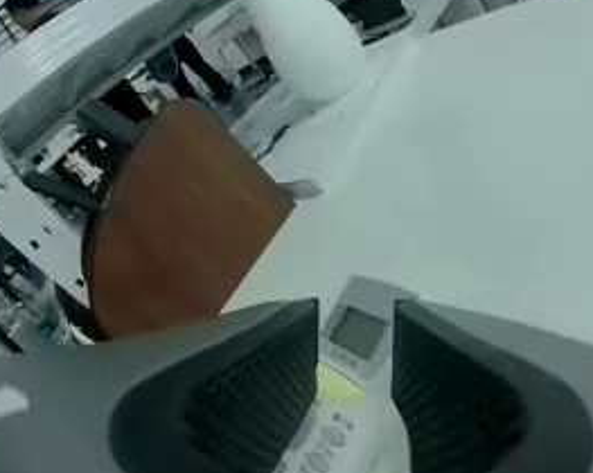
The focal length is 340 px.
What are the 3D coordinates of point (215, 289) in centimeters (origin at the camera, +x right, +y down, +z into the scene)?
(-5.7, 3.8, 25.1)

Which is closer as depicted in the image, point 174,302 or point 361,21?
point 174,302

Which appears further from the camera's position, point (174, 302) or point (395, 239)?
point (174, 302)

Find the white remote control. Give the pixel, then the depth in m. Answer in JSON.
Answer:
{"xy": [328, 451], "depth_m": 0.124}

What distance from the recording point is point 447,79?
251mm

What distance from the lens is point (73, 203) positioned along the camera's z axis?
24.3 cm

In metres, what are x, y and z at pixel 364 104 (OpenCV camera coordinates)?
(0.063, -0.125, 0.305)

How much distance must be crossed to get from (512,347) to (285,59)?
339 mm

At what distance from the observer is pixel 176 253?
231mm

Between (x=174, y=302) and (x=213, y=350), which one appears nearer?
(x=213, y=350)

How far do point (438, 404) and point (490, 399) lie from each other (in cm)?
2.5

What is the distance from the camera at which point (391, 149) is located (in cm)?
24.5

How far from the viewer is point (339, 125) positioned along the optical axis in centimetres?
31.0

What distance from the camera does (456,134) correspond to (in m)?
0.21

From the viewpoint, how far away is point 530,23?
214mm

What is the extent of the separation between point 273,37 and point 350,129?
0.449 ft

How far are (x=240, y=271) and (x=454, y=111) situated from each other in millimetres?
199

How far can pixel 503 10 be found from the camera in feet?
0.84
